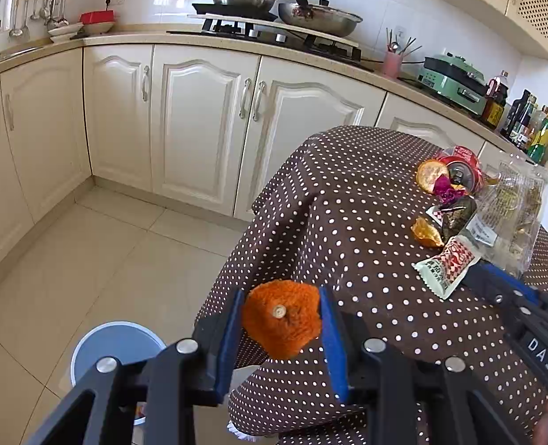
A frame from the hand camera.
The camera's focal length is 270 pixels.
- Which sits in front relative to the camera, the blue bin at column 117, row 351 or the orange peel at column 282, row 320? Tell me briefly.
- The orange peel, I think.
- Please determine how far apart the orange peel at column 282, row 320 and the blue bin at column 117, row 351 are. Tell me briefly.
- Looks like 66.2 centimetres.
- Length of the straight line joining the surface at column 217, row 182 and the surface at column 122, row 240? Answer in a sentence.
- It's about 48.0 centimetres.
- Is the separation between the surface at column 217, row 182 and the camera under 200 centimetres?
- Yes.
